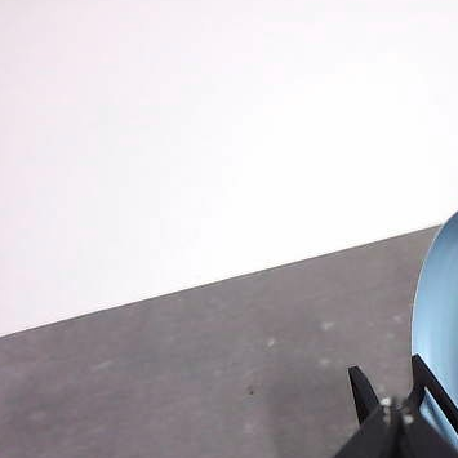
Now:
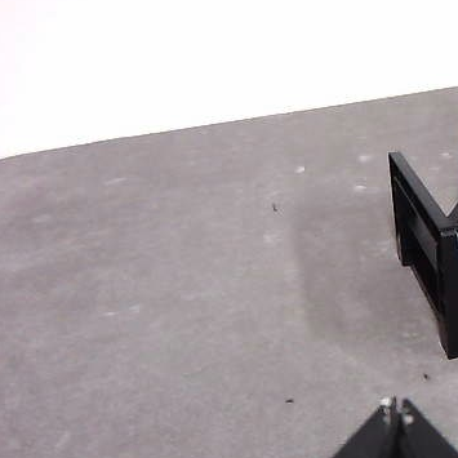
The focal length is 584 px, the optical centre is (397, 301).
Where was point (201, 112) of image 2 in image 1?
[176, 280]
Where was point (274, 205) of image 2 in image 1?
[250, 387]
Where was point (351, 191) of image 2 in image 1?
[317, 367]
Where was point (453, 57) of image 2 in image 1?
[398, 210]
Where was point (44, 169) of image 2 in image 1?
[33, 353]
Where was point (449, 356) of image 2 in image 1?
out of view
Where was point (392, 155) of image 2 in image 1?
[351, 370]
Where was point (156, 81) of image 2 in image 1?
[133, 259]
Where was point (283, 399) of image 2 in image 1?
out of view
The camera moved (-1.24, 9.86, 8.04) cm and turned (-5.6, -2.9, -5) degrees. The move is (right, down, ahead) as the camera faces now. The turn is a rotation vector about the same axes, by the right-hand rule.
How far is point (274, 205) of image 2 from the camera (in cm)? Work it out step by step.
Match in image 1: (250, 387)
Lens distortion: small
With the camera's turn undone = (250, 387) rotated by (5.6, 2.9, 5) degrees = (278, 317)
Shift in y = 317 - 205 = 112 px
Pixels from centre = 317 - 301 = 16 px
Depth = (focal length * move down - pixels from centre * move ahead) / shift = (584 * 9.86 - 16 * 8.04) / 112 = (5758.24 - 128.64) / 112 = 5629.6 / 112 = 50.3 cm
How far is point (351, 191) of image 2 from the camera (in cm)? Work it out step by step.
Match in image 1: (317, 367)
Lens distortion: small
With the camera's turn undone = (317, 367) rotated by (5.6, 2.9, 5) degrees = (344, 304)
Shift in y = 304 - 191 = 113 px
Pixels from centre = 304 - 301 = 3 px
Depth = (focal length * move down - pixels from centre * move ahead) / shift = (584 * 9.86 - 3 * 8.04) / 113 = (5758.24 - 24.12) / 113 = 5734.12 / 113 = 50.7 cm
